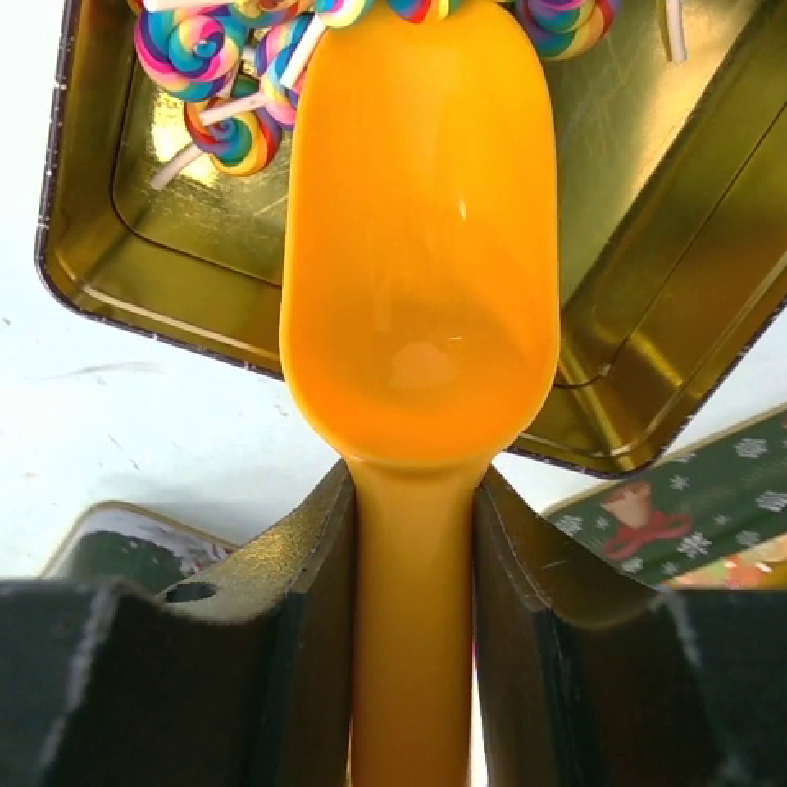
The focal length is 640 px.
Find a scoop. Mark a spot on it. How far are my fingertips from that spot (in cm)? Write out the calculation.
Where the fingertips would meet: pixel (415, 470), depth ≈ 14.9 cm
Scoop: pixel (418, 340), depth ≈ 13.1 cm
Forward = object depth - fingertip depth = 13.1 - 14.9 = -1.8 cm
Right of the fingertips ≈ 0.1 cm
Down from the fingertips ≈ -2.8 cm
Straight-line distance = sqrt(forward^2 + right^2 + down^2) = sqrt((-1.8)^2 + 0.1^2 + (-2.8)^2) = 3.3 cm
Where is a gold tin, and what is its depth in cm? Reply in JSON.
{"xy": [717, 171], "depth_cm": 18.4}
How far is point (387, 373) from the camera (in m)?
0.130
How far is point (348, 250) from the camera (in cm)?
13.4
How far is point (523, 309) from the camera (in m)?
0.132
